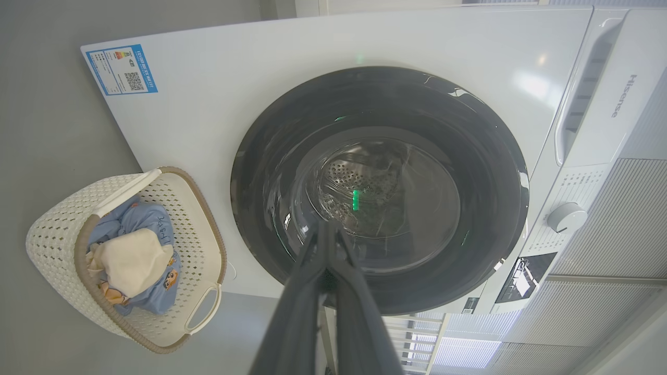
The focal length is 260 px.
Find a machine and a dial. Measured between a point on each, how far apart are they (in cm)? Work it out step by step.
Machine: at (208, 94), depth ≈ 36.4 cm
Dial: at (567, 216), depth ≈ 38.9 cm
Difference in the image plane ≈ 57.7 cm
Depth difference = 38.9 - 36.4 = 2.5 cm
Total distance = √(difference in the image plane² + depth difference²) = √(57.7² + 2.5²) = 57.8 cm
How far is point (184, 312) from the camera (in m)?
0.47
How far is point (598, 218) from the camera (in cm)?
141.8
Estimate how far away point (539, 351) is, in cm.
205.9
